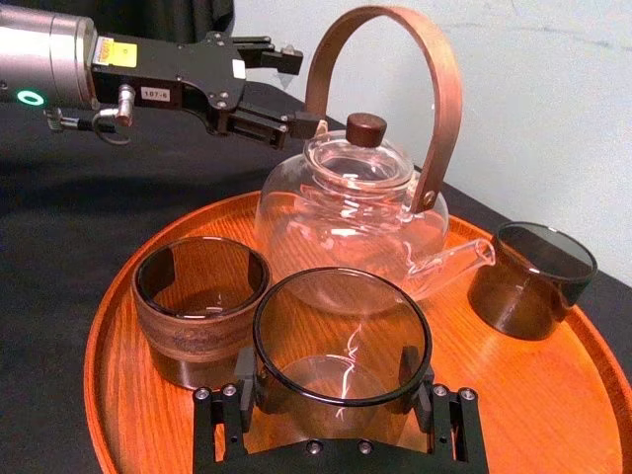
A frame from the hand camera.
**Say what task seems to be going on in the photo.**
Robot grippers seem to be handling a tea set, with one holding a cup and another near the teapot.

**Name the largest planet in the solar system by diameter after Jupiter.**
Saturn

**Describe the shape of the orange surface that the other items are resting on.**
It is round with a raised rim.

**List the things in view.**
There is a clear glass teapot with a wooden handle, three dark-tinted cups, an orange tray, two robot grippers and a dark cloth.

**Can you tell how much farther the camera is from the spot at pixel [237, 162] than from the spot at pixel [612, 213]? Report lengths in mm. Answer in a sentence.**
With the spot at pixel [612, 213] set to zero depth, the spot at pixel [237, 162] sits at 104 mm.

